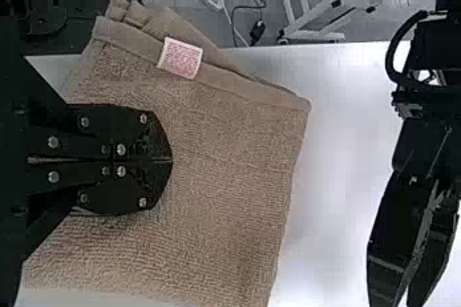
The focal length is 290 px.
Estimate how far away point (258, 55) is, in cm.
30.4
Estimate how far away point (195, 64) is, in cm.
23.2
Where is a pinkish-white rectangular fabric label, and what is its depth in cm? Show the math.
Location: (181, 59)
Edges: (161, 52), (199, 64)
Apparent size = √((199 - 161)² + (64 - 52)²) = 40 px
Real size ≈ 2.9 cm
Distance = focal length × real size / apparent size = 290 × 2.9 / 40 = 21.0 cm
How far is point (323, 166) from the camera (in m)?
0.339
